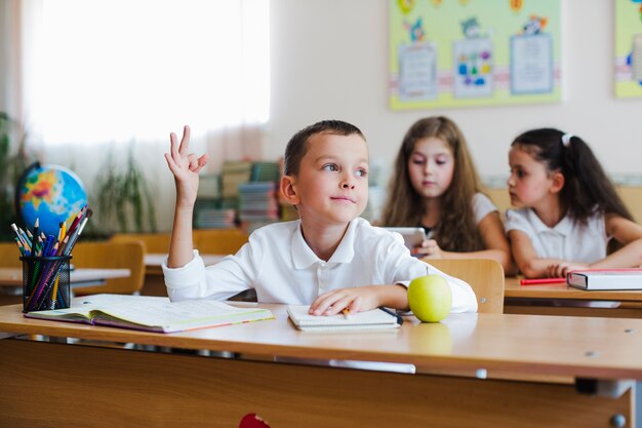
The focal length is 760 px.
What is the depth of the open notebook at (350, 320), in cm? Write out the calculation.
Edges: (288, 318), (399, 318)
Actual span across the view ≈ 17.4 cm
Apparent span = 399 - 288 = 111 px
Distance from the camera = focal length · actual span / apparent span = 760 · 17.4 / 111 = 119.1 cm
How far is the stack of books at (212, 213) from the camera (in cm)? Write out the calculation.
Edges: (193, 213), (237, 213)
Actual span across the view ≈ 25.5 cm
Apparent span = 237 - 193 = 44 px
Distance from the camera = focal length · actual span / apparent span = 760 · 25.5 / 44 = 440.5 cm
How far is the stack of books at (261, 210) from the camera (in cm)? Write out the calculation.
Edges: (249, 182), (249, 233)
Actual span across the view ≈ 28.8 cm
Apparent span = 233 - 182 = 51 px
Distance from the camera = focal length · actual span / apparent span = 760 · 28.8 / 51 = 429.2 cm
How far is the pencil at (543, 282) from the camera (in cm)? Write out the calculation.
Edges: (520, 282), (566, 280)
Actual span across the view ≈ 13.3 cm
Apparent span = √((566 - 520)² + (282 - 280)²) = 46 px
Distance from the camera = focal length · actual span / apparent span = 760 · 13.3 / 46 = 219.7 cm
